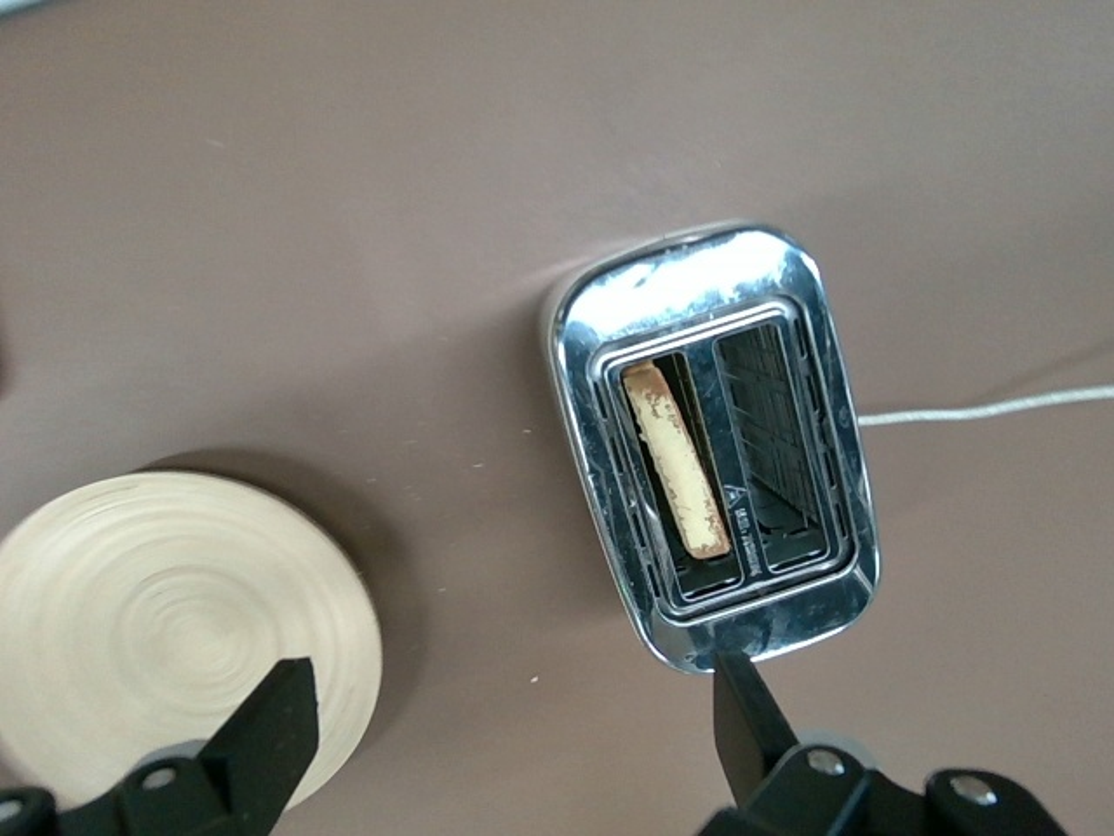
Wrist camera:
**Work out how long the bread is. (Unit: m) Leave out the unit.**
0.118

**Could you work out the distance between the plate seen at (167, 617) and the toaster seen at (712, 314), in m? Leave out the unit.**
0.482

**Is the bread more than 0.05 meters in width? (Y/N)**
N.

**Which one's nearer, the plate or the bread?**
bread

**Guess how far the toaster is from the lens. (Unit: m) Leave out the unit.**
0.350

